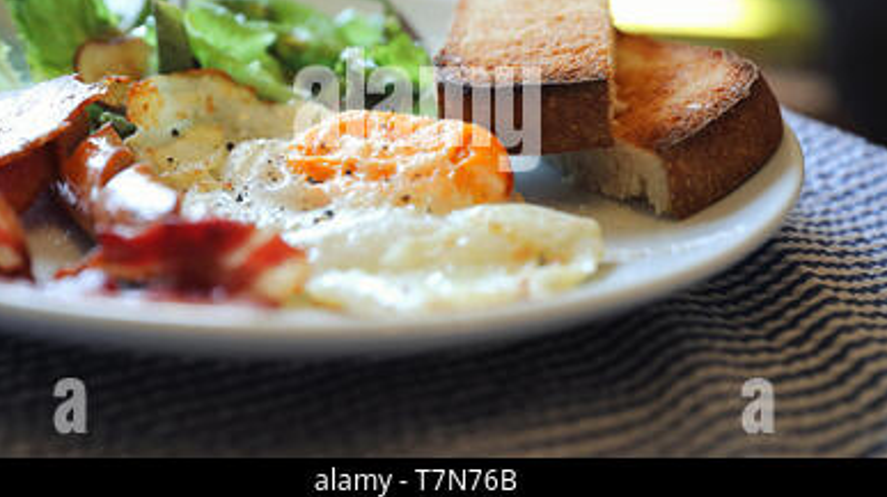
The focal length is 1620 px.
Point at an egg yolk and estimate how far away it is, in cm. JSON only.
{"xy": [404, 159], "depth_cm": 34.2}
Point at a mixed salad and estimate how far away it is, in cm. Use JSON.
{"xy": [175, 28], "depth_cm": 40.4}
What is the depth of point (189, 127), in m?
0.375
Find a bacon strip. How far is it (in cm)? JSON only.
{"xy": [166, 232], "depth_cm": 30.1}
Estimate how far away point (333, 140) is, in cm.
35.3
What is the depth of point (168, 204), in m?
0.315
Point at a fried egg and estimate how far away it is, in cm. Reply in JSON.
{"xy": [367, 200], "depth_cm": 33.3}
